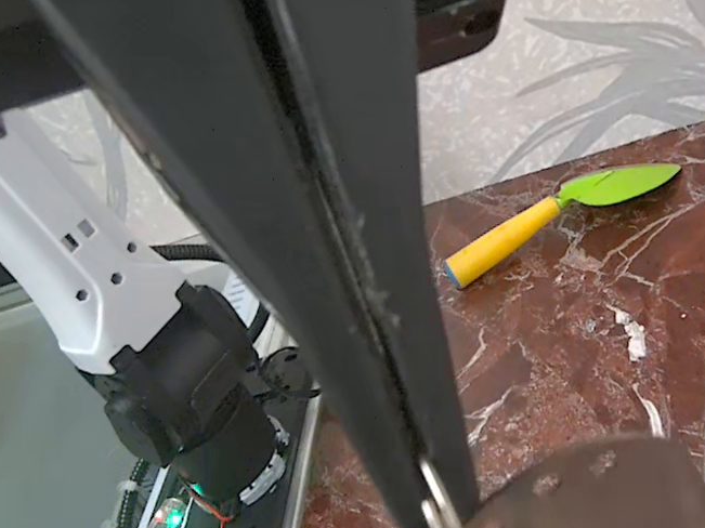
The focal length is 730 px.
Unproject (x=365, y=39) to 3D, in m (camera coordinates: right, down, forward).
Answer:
(0.002, -0.025, 0.087)

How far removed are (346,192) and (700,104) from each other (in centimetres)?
68.8

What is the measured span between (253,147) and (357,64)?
0.01 meters

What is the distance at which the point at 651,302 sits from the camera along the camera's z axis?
1.610 feet

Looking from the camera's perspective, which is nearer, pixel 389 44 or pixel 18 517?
pixel 389 44

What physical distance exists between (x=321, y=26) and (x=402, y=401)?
0.04 m

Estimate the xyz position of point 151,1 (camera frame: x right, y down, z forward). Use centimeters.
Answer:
(-2.1, -2.7, 8.5)

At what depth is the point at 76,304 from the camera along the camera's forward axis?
43.0cm

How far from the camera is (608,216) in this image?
57.3 cm

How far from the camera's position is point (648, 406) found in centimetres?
43.7

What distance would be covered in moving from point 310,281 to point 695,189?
0.54 metres

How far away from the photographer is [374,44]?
0.09m

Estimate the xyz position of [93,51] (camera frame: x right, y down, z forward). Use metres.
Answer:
(-0.027, -0.022, 0.084)

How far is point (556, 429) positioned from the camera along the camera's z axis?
1.501ft

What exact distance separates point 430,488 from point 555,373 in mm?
422

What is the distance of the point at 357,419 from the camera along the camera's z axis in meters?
0.09

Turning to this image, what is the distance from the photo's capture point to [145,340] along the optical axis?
1.482ft

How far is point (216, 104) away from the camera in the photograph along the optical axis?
86mm

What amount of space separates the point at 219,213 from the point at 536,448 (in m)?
0.41
